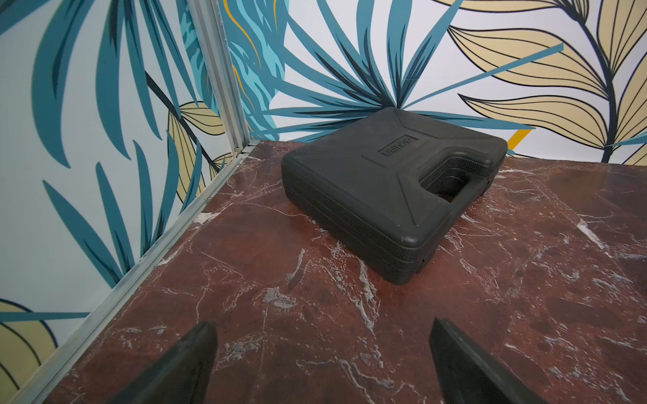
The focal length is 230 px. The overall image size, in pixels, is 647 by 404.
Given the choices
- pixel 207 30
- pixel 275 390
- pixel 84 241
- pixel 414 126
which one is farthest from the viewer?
pixel 207 30

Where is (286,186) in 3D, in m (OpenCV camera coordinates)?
(-0.046, -0.017, 0.291)

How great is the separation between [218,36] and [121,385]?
1.465 ft

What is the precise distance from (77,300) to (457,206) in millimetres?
414

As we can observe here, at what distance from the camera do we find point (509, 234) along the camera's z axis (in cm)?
25.9

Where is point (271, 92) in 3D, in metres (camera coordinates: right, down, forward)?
(-0.099, -0.195, 0.433)

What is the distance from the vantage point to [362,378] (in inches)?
6.56

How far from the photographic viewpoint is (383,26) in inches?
13.39

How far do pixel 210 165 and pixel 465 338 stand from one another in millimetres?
457

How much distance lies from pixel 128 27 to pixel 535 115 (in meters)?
0.59

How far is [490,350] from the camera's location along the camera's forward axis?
0.18m

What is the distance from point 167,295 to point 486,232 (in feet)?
1.14

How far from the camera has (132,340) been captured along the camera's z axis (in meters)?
0.19

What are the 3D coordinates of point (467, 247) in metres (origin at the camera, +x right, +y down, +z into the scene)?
(0.158, 0.048, 0.248)

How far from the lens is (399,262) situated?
19.0 centimetres

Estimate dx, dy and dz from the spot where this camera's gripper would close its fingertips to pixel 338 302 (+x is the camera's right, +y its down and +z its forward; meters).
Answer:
(0.014, 0.037, 0.113)

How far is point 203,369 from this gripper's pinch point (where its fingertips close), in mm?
48

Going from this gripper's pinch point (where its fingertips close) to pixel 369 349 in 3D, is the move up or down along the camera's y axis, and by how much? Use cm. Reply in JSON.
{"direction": "down", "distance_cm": 6.0}

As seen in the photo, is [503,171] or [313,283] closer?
[313,283]

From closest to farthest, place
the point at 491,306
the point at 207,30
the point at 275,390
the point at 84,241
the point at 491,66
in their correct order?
the point at 275,390
the point at 491,306
the point at 84,241
the point at 491,66
the point at 207,30

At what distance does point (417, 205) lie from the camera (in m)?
0.20

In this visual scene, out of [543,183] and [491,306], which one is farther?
[543,183]

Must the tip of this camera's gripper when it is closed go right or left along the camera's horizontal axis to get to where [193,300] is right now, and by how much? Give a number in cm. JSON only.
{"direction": "left", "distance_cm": 12.3}

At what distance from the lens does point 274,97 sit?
0.44 metres

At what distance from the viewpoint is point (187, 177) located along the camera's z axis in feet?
1.25

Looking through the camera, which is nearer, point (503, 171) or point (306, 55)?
point (503, 171)

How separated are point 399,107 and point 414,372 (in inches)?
14.48
